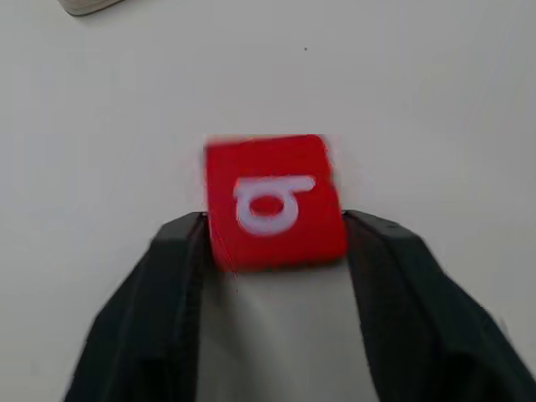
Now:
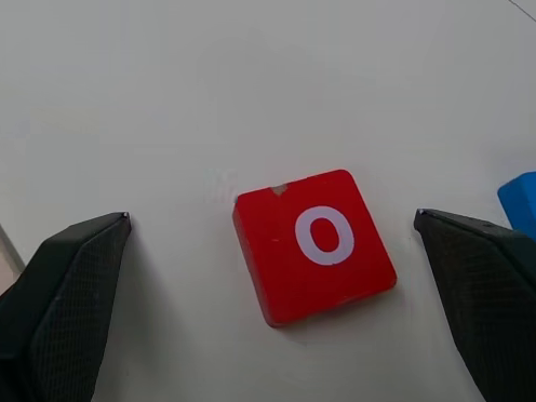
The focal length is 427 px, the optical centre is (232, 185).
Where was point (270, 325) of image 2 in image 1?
out of view
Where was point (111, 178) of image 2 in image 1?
out of view
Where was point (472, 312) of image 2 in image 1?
on the gripper
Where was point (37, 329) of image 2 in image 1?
on the gripper
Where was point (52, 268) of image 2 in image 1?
on the gripper
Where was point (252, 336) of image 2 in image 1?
out of view
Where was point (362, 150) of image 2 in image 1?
out of view
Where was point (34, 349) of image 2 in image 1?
on the gripper
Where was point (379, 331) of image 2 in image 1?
out of view
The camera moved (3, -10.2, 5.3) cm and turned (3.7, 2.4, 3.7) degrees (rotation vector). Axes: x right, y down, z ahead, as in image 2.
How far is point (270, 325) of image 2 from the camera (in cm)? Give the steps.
In image 1: out of view, so can't triangulate
Depth by eye ≈ 9.8 cm
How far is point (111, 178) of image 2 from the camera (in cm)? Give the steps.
In image 1: out of view, so can't triangulate
Depth by eye ≈ 11.1 cm
